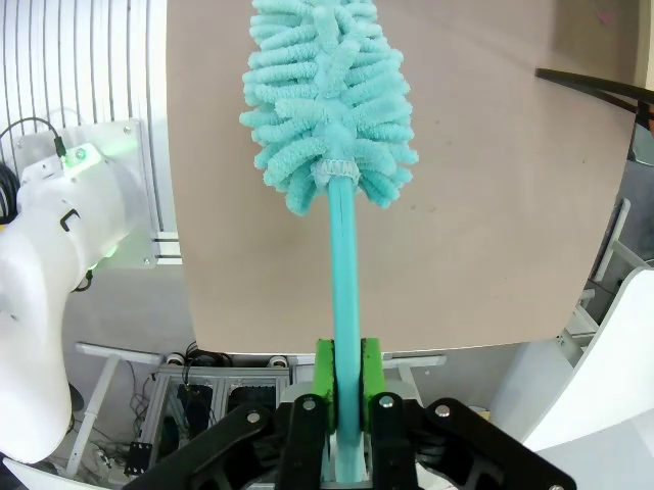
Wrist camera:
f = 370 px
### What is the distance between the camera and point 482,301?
~46.2 cm

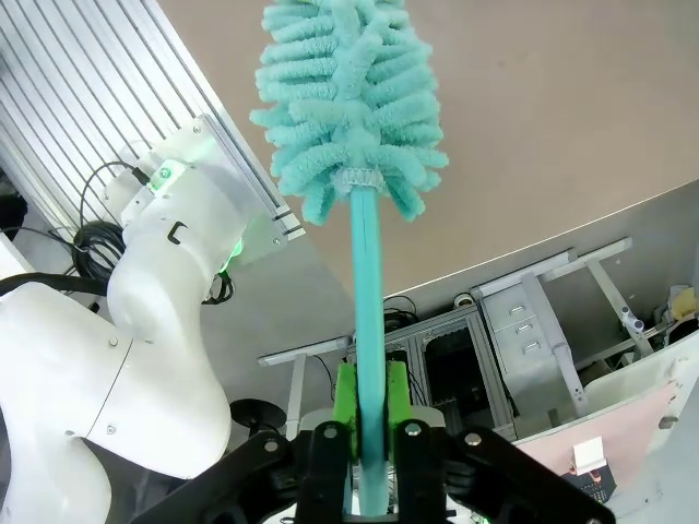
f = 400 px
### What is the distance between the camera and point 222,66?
~34.9 cm

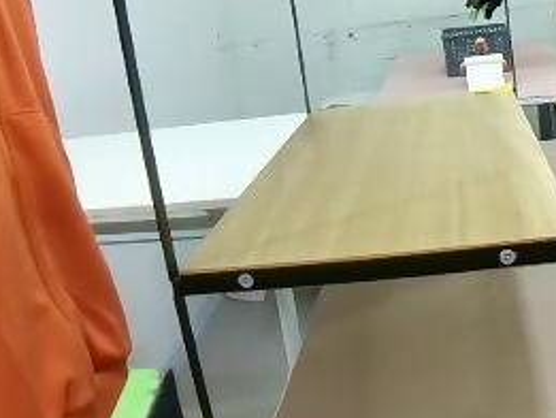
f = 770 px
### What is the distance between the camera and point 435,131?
~57.5 cm

